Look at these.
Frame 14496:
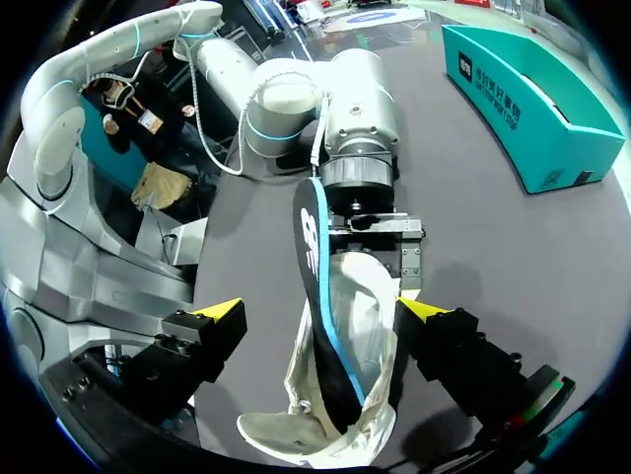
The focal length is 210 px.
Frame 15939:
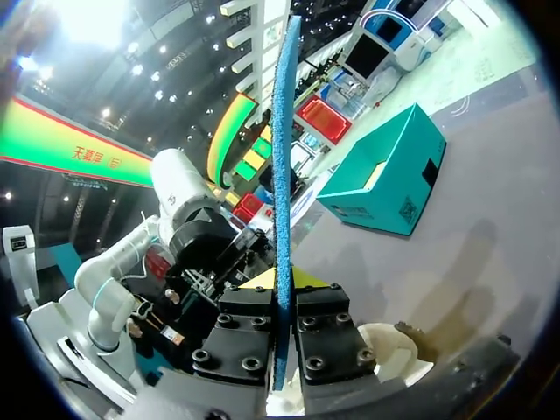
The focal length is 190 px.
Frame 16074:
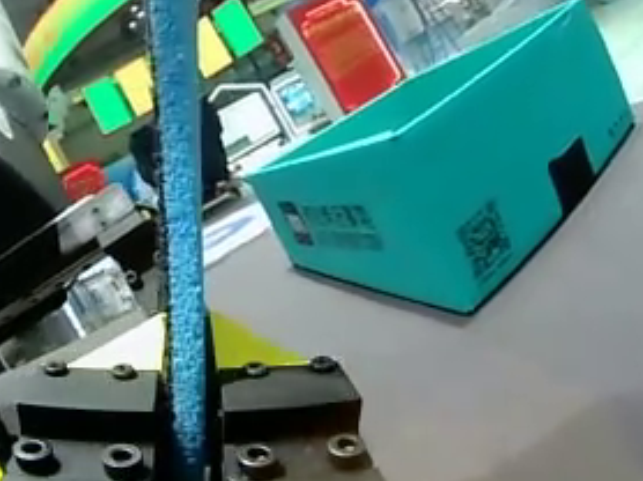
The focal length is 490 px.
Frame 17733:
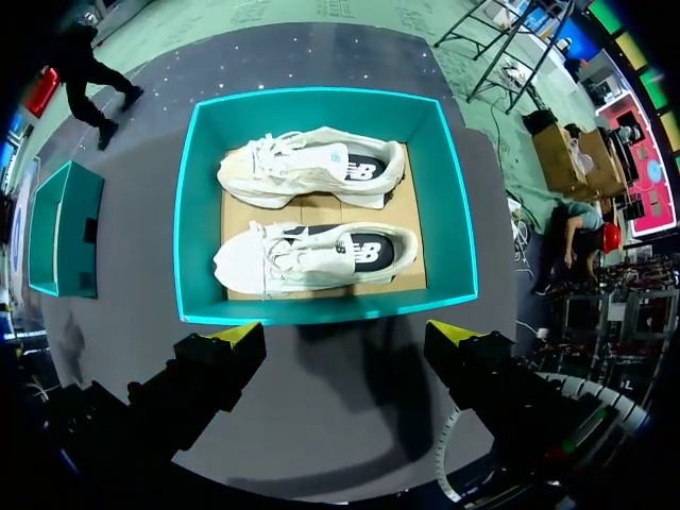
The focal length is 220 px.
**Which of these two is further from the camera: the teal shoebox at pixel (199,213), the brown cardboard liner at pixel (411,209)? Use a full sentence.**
Given the teal shoebox at pixel (199,213) and the brown cardboard liner at pixel (411,209), the farther one from the lens is the brown cardboard liner.

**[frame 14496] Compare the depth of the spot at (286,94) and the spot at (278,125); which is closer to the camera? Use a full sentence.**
Measured from the camera, the closer of the spot at (286,94) and the spot at (278,125) is the spot at (286,94).

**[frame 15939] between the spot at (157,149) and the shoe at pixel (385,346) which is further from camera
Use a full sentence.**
Of the spot at (157,149) and the shoe at pixel (385,346), the one farther from the camera is the spot at (157,149).

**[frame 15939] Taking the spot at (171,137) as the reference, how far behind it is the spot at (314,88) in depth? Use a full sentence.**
The distance from the camera to the spot at (314,88) exceeds that to the spot at (171,137) by 174.9cm.

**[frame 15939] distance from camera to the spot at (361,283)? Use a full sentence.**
The estimated depth of the spot at (361,283) from the camera is 35.0cm.

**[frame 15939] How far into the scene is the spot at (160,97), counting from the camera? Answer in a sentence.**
The camera's distance to the spot at (160,97) comes out to 409.5cm.

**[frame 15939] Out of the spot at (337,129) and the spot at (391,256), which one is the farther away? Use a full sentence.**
Between the spot at (391,256) and the spot at (337,129), the one that lies farther from the camera is the spot at (337,129).

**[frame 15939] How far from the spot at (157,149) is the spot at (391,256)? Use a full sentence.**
The distance of the spot at (391,256) from the spot at (157,149) is about 727.1cm.

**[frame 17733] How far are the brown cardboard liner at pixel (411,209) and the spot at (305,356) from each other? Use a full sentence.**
The brown cardboard liner at pixel (411,209) and the spot at (305,356) are 32.2cm apart.

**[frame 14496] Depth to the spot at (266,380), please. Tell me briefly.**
The camera is separated from the spot at (266,380) by 24.1cm.

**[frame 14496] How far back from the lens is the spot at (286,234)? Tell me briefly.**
The spot at (286,234) appears at a camera distance of 33.1cm.

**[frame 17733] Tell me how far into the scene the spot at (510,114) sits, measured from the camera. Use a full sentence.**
In camera coordinates, the spot at (510,114) has a depth of 151.5cm.

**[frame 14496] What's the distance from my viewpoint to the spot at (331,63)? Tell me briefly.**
The spot at (331,63) lies at roughly 24.2cm from the camera.

